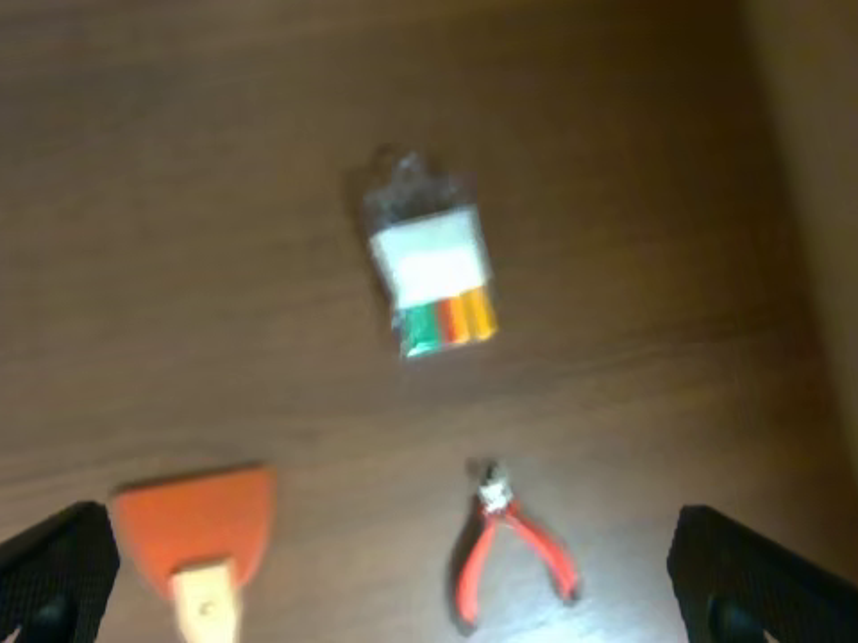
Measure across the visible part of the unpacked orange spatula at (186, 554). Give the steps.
Physical size ≈ 8.1 cm
Edges: (131, 554), (261, 554)
Size in the image = 261 - 131 = 130 px
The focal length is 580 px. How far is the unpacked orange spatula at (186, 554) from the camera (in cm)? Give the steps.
Depth = focal length × physical size / size in the image = 580 × 8.1 / 130 = 36.1 cm
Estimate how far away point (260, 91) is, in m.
0.403
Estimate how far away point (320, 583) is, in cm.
37.3
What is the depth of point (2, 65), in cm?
38.8
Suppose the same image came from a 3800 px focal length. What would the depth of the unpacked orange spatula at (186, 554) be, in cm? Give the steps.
Depth = focal length × physical size / size in the image = 3800 × 8.1 / 130 = 236.8 cm
